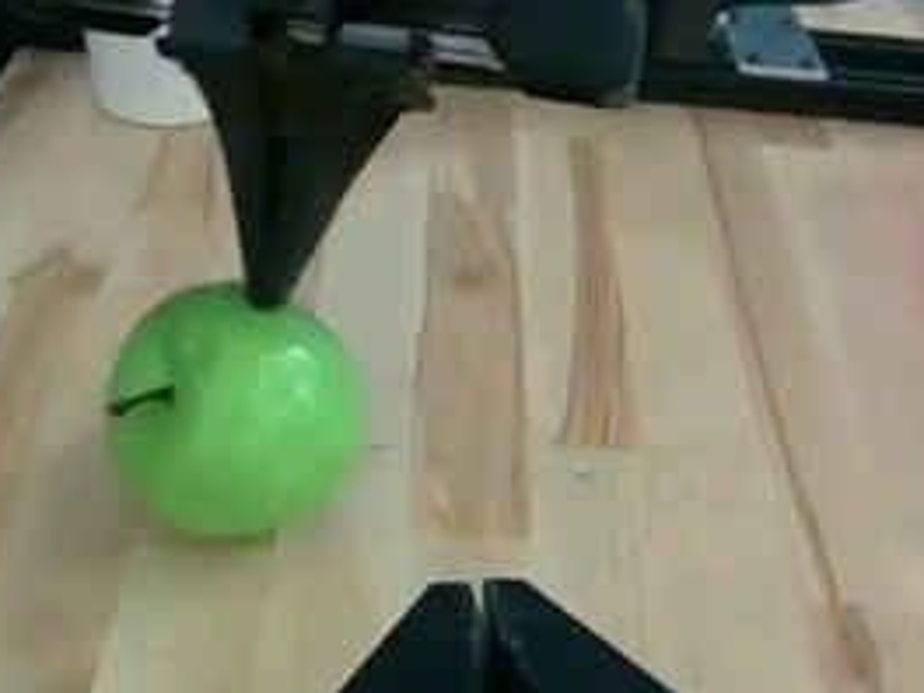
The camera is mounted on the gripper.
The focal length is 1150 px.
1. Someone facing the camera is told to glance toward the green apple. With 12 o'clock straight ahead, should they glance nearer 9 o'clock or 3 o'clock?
3 o'clock.
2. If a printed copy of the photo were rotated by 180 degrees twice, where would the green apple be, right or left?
Left.
